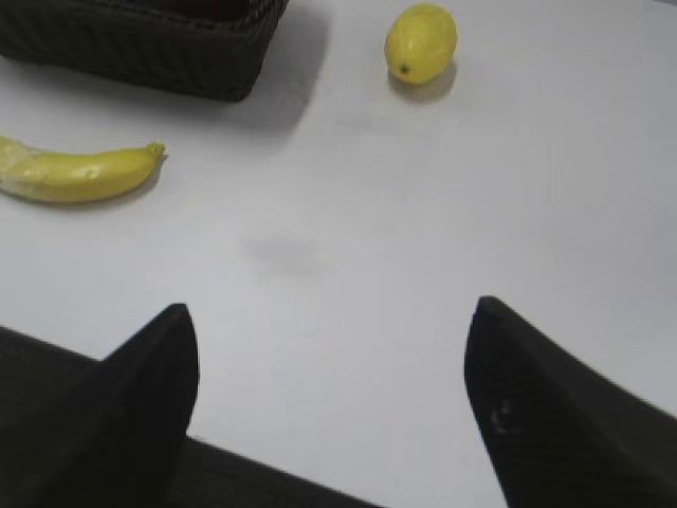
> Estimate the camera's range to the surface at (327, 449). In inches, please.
Around 11.9 in
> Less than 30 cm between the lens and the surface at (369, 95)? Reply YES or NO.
NO
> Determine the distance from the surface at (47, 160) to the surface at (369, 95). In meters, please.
Around 0.246 m
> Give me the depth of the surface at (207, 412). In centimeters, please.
Around 30.9 cm
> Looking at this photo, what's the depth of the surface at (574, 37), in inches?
Around 19.0 in
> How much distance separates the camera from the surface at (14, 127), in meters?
Around 0.401 m
